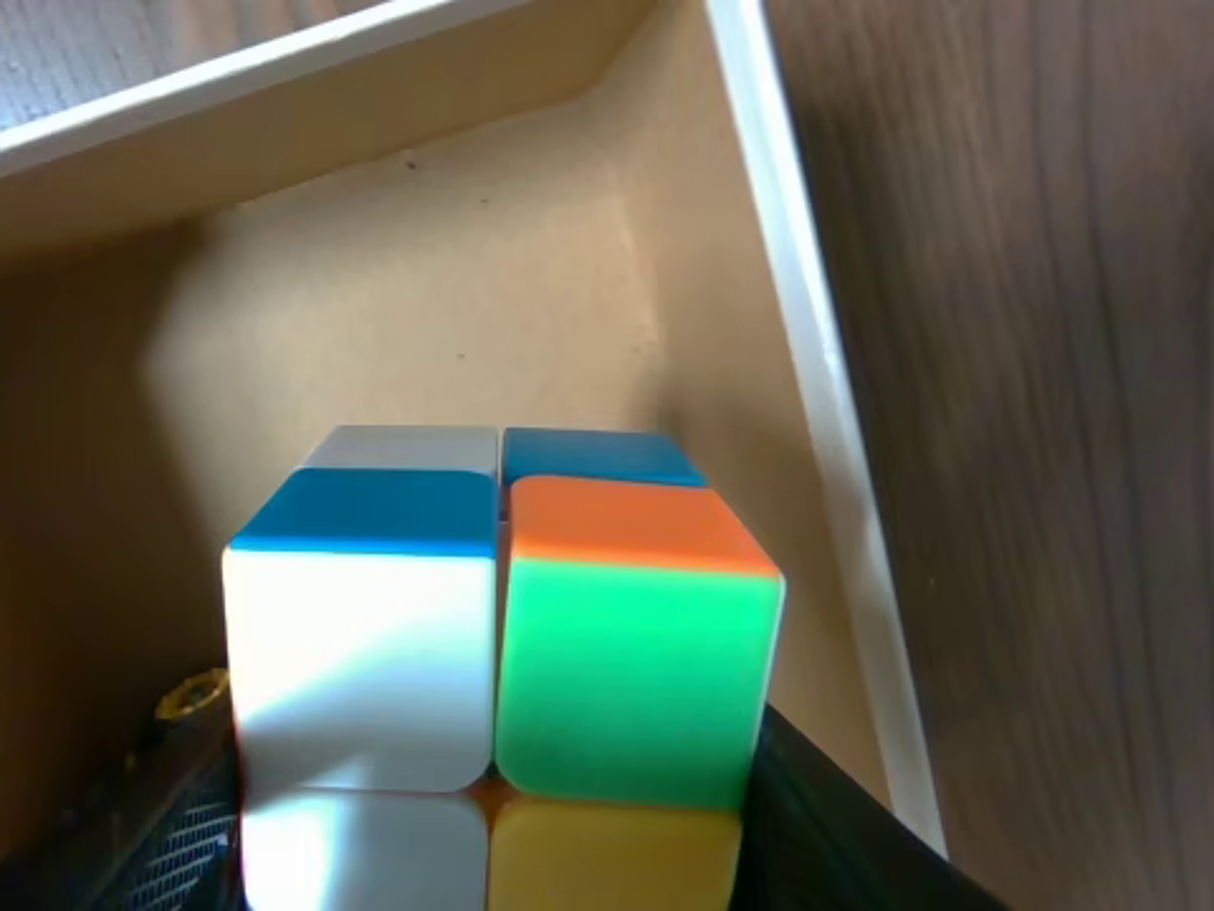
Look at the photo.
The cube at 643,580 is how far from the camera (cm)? about 7.4 cm
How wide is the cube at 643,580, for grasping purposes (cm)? about 2.4 cm
